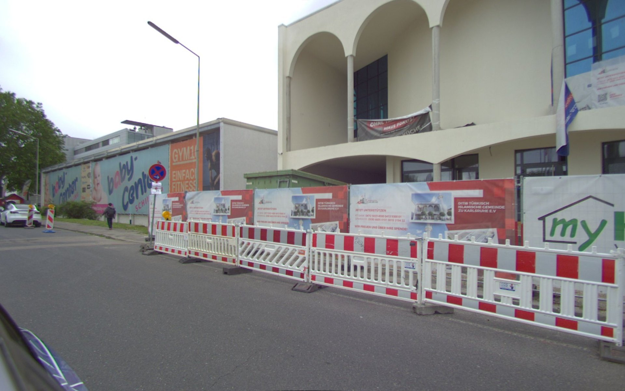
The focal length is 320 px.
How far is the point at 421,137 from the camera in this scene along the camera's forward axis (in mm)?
13886

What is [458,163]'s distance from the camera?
16051 mm

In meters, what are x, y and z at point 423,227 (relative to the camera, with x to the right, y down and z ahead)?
(2.32, 0.64, 6.53)

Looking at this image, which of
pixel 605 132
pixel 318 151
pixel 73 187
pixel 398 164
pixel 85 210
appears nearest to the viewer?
pixel 605 132

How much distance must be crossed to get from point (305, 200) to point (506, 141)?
8617 mm

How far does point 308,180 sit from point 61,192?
50.1m

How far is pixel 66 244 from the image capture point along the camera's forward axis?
42.8ft

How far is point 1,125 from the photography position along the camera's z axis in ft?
168

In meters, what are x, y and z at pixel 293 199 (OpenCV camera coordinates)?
(-0.39, 0.14, 8.93)

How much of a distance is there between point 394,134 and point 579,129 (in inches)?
257

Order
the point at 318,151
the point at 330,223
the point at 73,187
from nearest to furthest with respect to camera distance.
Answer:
1. the point at 330,223
2. the point at 318,151
3. the point at 73,187

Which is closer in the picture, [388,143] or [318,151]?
[388,143]

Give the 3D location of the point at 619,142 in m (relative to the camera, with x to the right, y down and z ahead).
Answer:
(12.29, -1.98, 12.81)

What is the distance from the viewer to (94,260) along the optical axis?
8.81 metres

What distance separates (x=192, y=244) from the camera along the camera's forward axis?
8616 mm

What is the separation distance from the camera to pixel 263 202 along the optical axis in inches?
383

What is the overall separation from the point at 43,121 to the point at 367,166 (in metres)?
69.2

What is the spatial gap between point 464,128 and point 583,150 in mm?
4078

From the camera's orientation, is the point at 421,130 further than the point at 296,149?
No

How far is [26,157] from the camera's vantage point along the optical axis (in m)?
55.6

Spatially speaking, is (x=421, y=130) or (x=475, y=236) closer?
(x=475, y=236)

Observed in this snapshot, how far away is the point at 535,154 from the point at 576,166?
53.7 inches

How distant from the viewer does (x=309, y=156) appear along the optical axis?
701 inches
